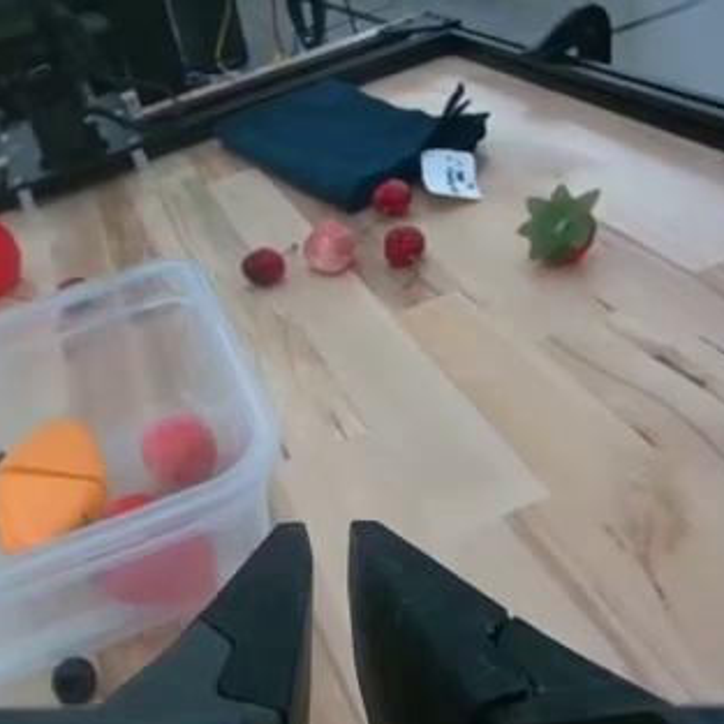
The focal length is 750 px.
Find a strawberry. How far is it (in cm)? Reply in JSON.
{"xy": [560, 223], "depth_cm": 37.1}
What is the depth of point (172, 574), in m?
0.25
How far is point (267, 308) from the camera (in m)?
0.43
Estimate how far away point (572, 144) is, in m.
0.49
